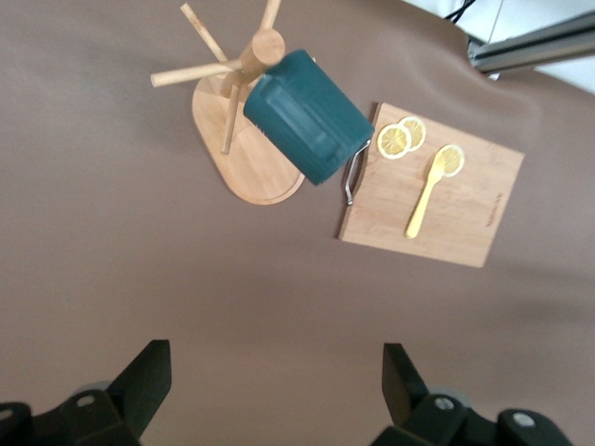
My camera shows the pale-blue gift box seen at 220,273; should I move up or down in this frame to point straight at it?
I don't see any pale-blue gift box in this image.
The cup seen at 307,117, left of the hand or right of it?
Right
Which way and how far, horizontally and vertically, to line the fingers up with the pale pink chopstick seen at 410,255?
I can't find the pale pink chopstick in this picture.
